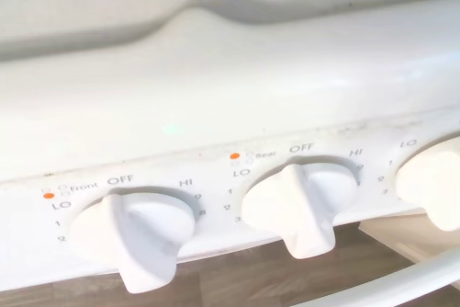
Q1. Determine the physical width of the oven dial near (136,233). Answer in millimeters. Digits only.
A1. 32

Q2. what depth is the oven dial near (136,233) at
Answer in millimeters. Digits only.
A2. 206

